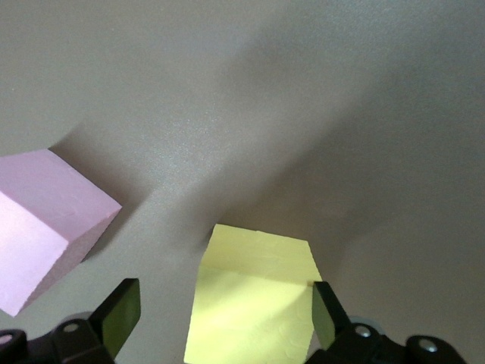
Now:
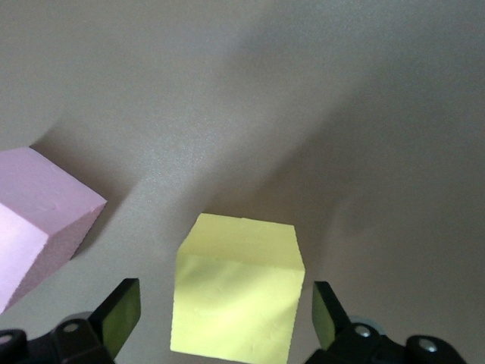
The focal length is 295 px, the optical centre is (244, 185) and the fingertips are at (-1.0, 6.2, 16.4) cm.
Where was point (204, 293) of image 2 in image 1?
[224, 308]
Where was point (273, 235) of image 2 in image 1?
[289, 250]
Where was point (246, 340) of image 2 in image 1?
[261, 355]
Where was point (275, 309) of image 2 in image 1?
[293, 325]
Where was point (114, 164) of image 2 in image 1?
[131, 170]
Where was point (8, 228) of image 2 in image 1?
[28, 232]
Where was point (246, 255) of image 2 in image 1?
[265, 270]
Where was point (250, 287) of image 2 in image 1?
[268, 303]
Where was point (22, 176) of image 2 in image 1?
[42, 179]
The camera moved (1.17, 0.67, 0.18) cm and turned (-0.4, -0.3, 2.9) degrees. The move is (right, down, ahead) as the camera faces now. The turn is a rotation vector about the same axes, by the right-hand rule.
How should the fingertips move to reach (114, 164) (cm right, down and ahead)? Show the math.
Match in image 1: (131, 170)
Lens distortion: small
With the camera's turn undone = (131, 170) rotated by (0.4, 0.3, -2.9) degrees = (132, 174)
Parallax in x = 132 - 114 = 18 px
Pixels from centre = 132 - 244 = -112 px
Depth = (focal length · move right - pixels from centre · move ahead) / parallax = (295 · 1.17 - (-112) · 0.18) / 18 = (345.15 - (-20.16)) / 18 = 365.31 / 18 = 20.3 cm
Right of the camera ≈ -9.1 cm
Down from the camera ≈ -1.5 cm
Offset = (right, down, depth) - fingertips = (-9.1, -1.5, 20.3) - (-1.0, 6.2, 16.4) = (-8.1, -7.7, 3.9) cm
If I closed now, would that point be between the fingertips? no
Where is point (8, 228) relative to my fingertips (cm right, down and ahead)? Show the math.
Match in image 1: (28, 232)
Lens distortion: small
With the camera's turn undone = (28, 232) rotated by (0.4, 0.3, -2.9) degrees = (33, 240)
Parallax in x = 33 - 8 = 25 px
Pixels from centre = 33 - 244 = -211 px
Depth = (focal length · move right - pixels from centre · move ahead) / parallax = (295 · 1.17 - (-211) · 0.18) / 25 = (345.15 - (-37.98)) / 25 = 383.13 / 25 = 15.3 cm
Right of the camera ≈ -12.4 cm
Down from the camera ≈ 2.3 cm
Offset = (right, down, depth) - fingertips = (-12.4, 2.3, 15.3) - (-1.0, 6.2, 16.4) = (-11.4, -3.9, -1.1) cm
If I closed now, would that point be between the fingertips? no
